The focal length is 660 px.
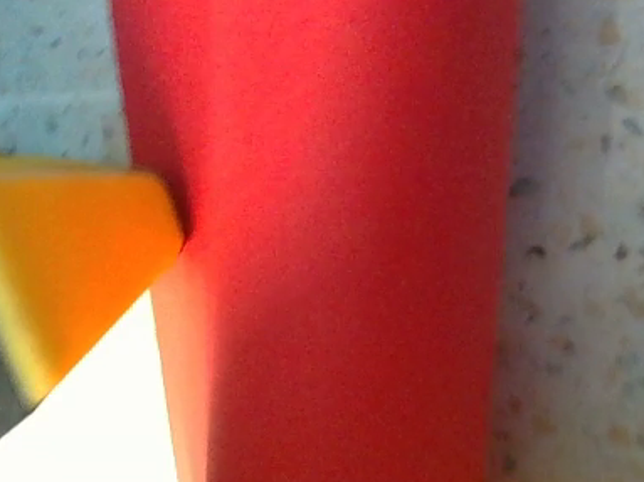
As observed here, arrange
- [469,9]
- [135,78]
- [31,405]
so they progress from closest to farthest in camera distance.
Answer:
1. [469,9]
2. [31,405]
3. [135,78]

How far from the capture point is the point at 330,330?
78 millimetres

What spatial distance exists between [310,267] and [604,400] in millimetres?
40

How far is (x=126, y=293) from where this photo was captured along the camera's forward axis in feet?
0.344

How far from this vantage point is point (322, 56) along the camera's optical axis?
75 millimetres

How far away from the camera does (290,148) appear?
0.258ft

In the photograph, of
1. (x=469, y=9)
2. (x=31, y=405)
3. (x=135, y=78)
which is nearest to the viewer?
(x=469, y=9)

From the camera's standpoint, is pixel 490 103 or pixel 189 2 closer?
pixel 490 103

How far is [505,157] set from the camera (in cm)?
7.9

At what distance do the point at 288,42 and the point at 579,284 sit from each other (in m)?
0.045

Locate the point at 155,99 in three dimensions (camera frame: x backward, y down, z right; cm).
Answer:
(-11.4, -2.4, -2.9)

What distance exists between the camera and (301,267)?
79 millimetres

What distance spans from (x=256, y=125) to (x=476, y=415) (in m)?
0.045

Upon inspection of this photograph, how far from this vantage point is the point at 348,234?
0.076 metres

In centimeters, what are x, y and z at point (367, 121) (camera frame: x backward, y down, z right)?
(-7.4, -1.3, 0.5)

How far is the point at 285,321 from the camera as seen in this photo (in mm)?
80

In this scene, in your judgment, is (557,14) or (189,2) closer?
(557,14)

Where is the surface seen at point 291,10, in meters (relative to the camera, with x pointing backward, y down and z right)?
(-0.077, -0.026, -0.003)

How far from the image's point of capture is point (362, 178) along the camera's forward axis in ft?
0.245

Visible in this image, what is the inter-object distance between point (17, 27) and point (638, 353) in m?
0.136

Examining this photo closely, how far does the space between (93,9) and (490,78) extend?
0.084 m

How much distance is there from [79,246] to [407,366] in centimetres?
5.3

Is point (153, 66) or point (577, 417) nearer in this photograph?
point (577, 417)
